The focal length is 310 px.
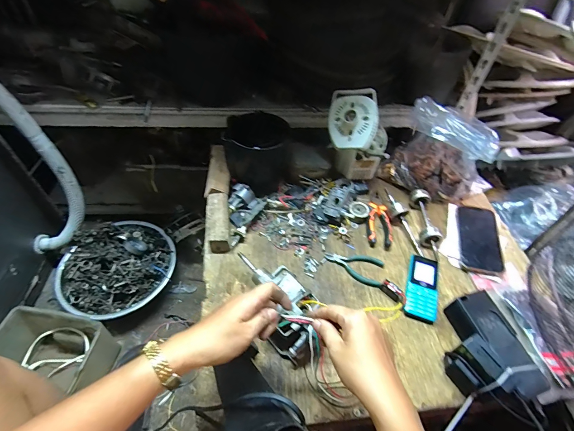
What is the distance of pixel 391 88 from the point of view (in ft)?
2.509

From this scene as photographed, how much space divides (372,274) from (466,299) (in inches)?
6.30

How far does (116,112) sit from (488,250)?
34.57 inches

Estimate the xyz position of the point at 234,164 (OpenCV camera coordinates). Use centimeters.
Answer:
(-11.2, -10.9, 66.6)

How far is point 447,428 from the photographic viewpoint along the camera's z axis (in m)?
0.422

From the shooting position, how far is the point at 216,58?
0.741 metres

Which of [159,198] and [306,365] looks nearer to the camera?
[306,365]

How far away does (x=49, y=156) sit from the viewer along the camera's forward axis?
752mm

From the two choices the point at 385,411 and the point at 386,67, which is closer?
the point at 385,411

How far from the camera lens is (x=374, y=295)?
0.576m

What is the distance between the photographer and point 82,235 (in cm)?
85.6

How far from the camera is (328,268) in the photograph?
605 millimetres

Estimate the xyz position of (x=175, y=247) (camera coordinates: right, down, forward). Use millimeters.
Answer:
(-326, 94, 922)

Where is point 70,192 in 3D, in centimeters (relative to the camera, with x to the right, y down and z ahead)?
(-56.5, -6.1, 82.1)

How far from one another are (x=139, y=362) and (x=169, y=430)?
52.2 centimetres

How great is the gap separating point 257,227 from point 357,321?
358mm

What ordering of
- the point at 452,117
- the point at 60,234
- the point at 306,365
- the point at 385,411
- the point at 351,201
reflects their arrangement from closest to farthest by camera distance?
the point at 385,411 → the point at 306,365 → the point at 452,117 → the point at 351,201 → the point at 60,234

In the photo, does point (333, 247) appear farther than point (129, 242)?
No

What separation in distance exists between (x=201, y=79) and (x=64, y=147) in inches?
18.49

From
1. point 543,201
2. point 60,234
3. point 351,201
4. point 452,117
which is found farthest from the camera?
point 60,234

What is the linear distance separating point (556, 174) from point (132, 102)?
45.33 inches

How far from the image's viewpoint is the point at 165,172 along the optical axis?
953 mm

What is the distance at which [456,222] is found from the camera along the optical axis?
2.217 ft
